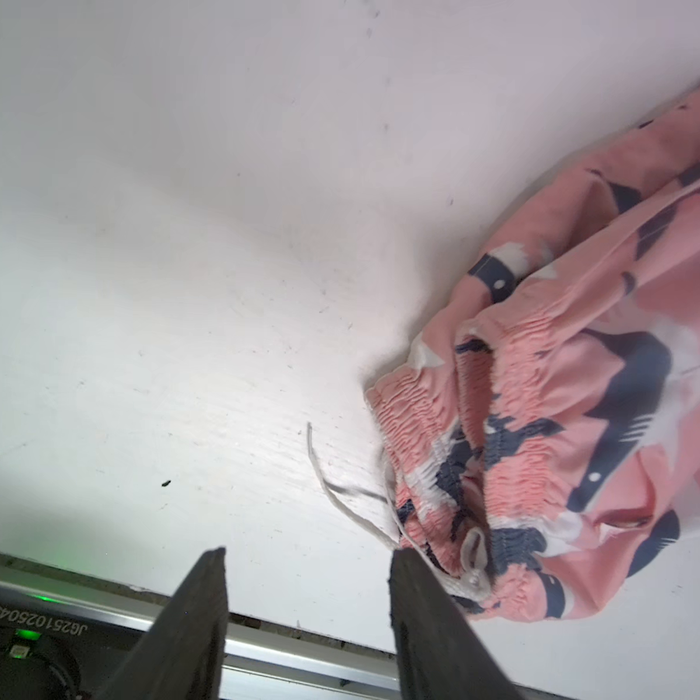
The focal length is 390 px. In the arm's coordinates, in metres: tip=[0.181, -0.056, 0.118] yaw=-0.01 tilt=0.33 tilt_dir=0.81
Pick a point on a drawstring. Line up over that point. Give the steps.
Drawstring: at (362, 522)
Going straight down, the gripper lands at: (265, 401)
Offset right in the picture ≈ 0.055 m
Offset up in the picture ≈ -0.075 m
Picture right, in the arm's axes = (cos(yaw), sin(yaw)) = (cos(-0.01), sin(-0.01)) = (1.000, -0.010)
Picture up, in the arm's axes = (-sin(yaw), cos(yaw)) = (0.010, 1.000)
Move = offset right × picture right + offset up × picture up = 0.055 × (1.000, -0.010) + (-0.075) × (0.010, 1.000) = (0.054, -0.076) m
New position = tip + move = (0.181, -0.056) + (0.054, -0.076) = (0.235, -0.132) m
Length of the move = √(0.054² + (-0.076)²) = 0.093 m
Lined up already (within 0.02 m)? 0.093 ≥ 0.02, so no
